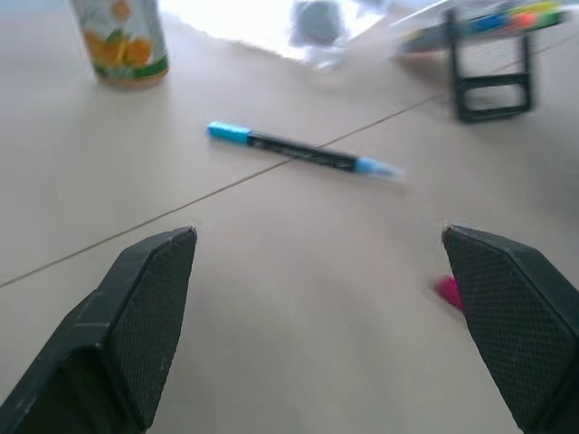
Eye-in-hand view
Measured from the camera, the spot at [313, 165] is 0.250 meters away.
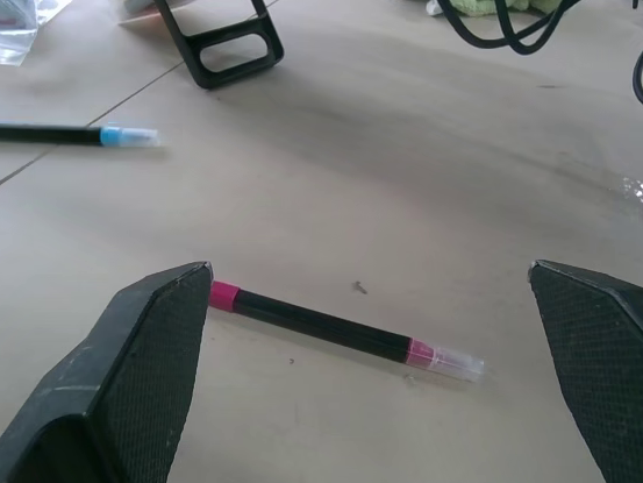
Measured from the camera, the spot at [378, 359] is 0.189 meters away.
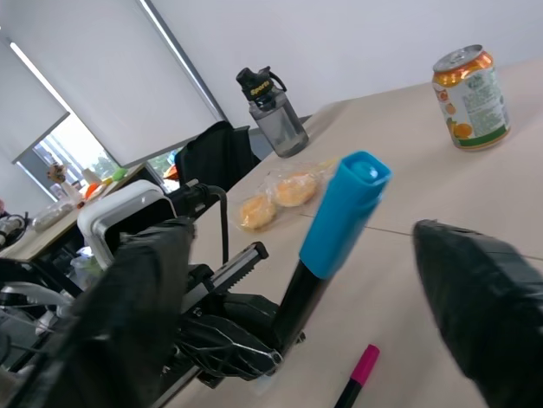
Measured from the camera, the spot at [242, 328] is 0.165 meters away.
